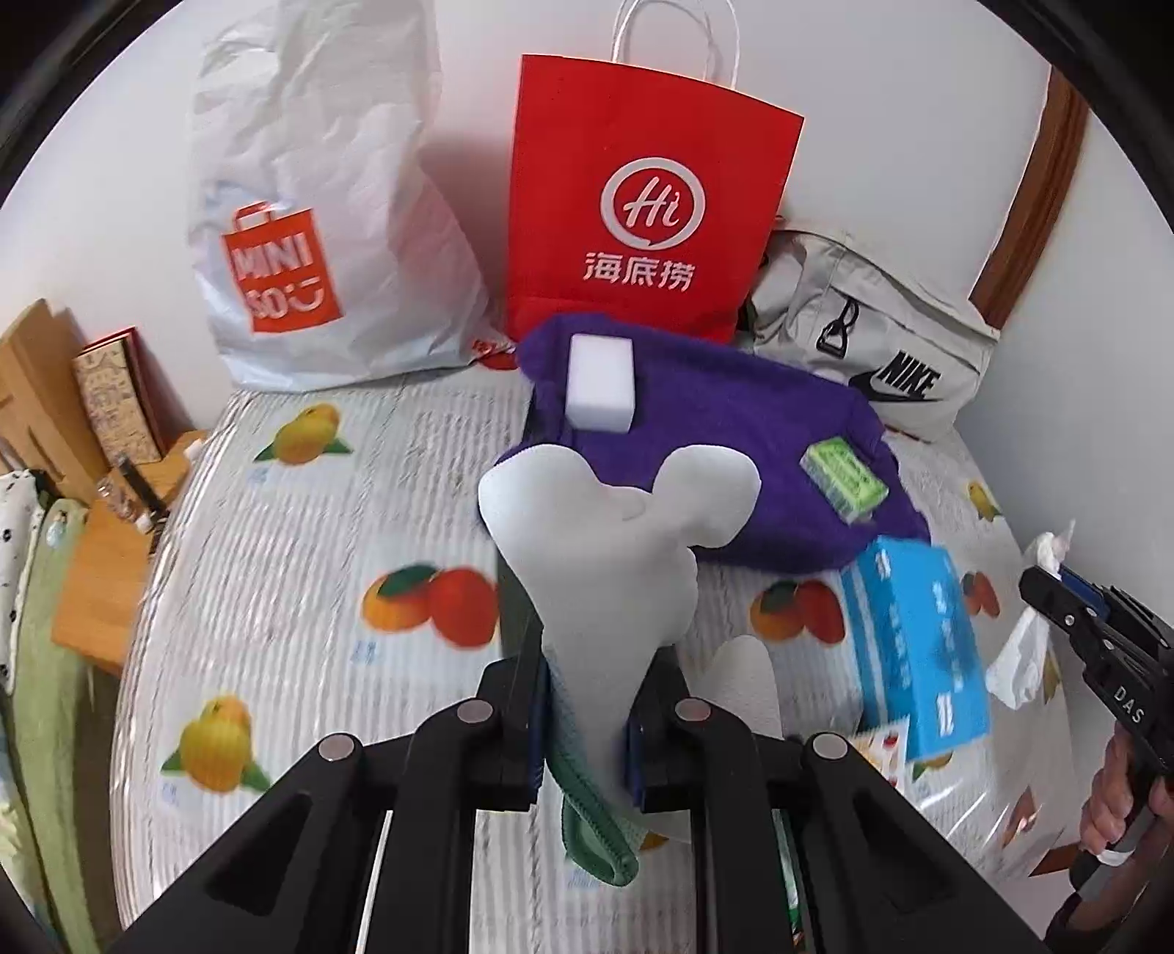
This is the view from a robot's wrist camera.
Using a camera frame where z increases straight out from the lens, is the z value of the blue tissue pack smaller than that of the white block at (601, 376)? Yes
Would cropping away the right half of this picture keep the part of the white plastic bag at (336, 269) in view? Yes
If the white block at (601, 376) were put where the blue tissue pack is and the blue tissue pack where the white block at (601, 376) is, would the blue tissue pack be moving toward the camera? No
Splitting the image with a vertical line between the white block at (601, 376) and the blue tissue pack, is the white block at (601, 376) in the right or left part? Left
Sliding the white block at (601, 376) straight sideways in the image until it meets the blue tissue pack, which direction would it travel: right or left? Right
